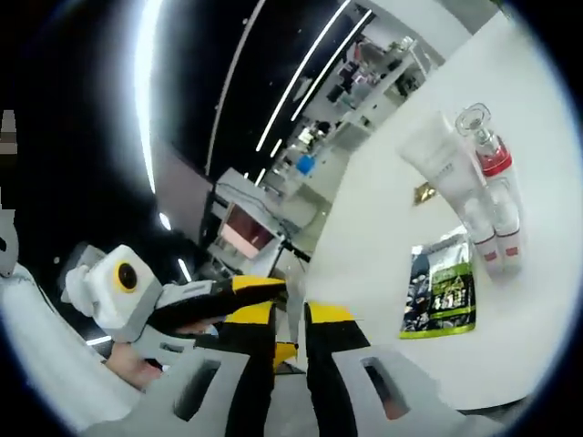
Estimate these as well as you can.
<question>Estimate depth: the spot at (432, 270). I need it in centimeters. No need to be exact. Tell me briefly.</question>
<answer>In camera coordinates, the spot at (432, 270) has a depth of 22cm.</answer>
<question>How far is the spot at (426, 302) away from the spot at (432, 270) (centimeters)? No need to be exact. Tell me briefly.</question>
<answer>The spot at (426, 302) and the spot at (432, 270) are 5cm apart.</answer>
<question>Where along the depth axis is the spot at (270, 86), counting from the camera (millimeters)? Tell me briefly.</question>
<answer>Seen from the camera, the spot at (270, 86) lies at a depth of 3549mm.</answer>
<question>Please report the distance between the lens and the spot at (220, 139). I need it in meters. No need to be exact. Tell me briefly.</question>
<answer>From the viewpoint of this photo, the spot at (220, 139) is 3.83m away.</answer>
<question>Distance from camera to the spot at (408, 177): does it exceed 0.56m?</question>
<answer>no</answer>
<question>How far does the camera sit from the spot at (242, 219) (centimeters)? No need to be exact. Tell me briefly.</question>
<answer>The camera is separated from the spot at (242, 219) by 77cm.</answer>
